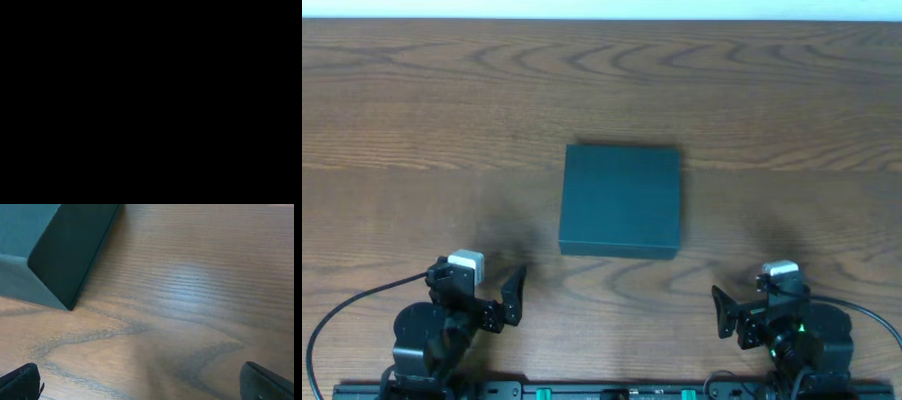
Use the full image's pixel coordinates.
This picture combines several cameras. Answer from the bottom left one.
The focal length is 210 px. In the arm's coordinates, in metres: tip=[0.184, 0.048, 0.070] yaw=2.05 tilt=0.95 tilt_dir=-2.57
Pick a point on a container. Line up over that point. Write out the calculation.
Container: at (18, 234)
Where the gripper would land: (150, 396)
Error right in the picture ≈ -0.090 m
Error up in the picture ≈ 0.106 m
Picture right, in the arm's axes = (cos(yaw), sin(yaw)) = (cos(2.05), sin(2.05)) = (-0.461, 0.887)
Picture up, in the arm's axes = (-sin(yaw), cos(yaw)) = (-0.887, -0.461)
Move = error right * picture right + error up * picture up = -0.090 * (-0.461, 0.887) + 0.106 * (-0.887, -0.461) = (-0.053, -0.129) m
Goal = tip + move = (0.184, 0.048) + (-0.053, -0.129) = (0.131, -0.081) m
Length of the move = sqrt((-0.053)^2 + (-0.129)^2) = 0.139 m
Already lined up (within 0.02 m)? 0.139 >= 0.02, so no
